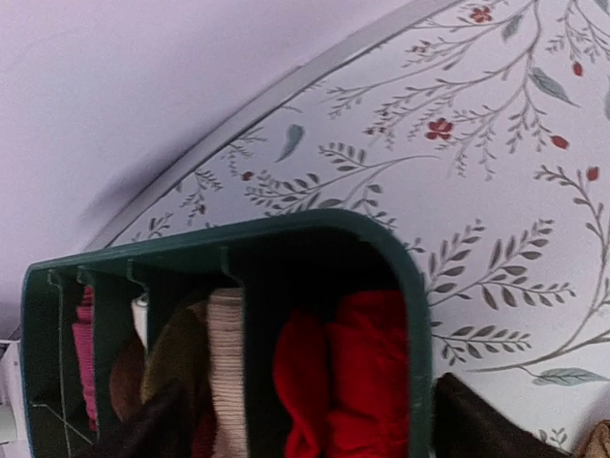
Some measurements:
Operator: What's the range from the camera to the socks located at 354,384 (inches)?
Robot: 4.2in
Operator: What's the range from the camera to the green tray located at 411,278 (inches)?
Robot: 2.9in
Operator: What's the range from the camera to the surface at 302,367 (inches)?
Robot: 4.4in
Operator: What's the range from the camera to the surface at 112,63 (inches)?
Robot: 6.9in
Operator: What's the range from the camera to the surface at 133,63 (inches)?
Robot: 7.2in
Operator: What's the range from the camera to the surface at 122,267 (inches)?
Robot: 6.0in
